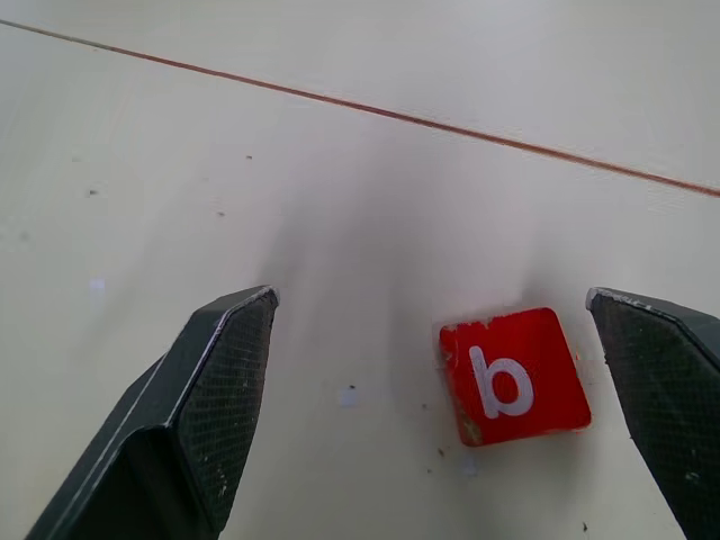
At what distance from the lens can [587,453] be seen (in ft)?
0.334

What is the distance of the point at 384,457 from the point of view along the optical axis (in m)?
0.106

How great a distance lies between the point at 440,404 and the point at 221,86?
0.141 metres

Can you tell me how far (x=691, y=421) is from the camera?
68 mm

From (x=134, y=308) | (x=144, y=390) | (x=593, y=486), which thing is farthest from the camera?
(x=134, y=308)

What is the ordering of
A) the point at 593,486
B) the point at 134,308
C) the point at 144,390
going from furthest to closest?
1. the point at 134,308
2. the point at 593,486
3. the point at 144,390

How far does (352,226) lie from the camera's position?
13.7 cm

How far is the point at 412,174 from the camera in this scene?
145 mm

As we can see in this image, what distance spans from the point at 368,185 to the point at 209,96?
0.249 ft

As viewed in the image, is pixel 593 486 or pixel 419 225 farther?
pixel 419 225

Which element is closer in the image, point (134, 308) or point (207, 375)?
point (207, 375)

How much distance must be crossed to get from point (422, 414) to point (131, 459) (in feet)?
0.237

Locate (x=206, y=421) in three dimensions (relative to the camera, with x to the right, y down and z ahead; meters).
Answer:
(-0.022, 0.022, 0.065)

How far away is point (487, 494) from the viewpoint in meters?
0.101

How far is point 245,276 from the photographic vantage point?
0.132 meters

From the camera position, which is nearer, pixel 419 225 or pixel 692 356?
pixel 692 356

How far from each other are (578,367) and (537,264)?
0.030 metres

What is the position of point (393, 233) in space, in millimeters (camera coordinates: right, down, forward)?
(12, -11, 135)

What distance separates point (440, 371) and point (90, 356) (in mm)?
98

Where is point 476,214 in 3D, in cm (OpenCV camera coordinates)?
(3.7, -1.7, 13.6)

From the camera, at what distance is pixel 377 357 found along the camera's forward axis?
0.388 ft

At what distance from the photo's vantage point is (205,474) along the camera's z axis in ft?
0.212

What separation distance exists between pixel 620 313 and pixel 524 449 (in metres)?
0.039
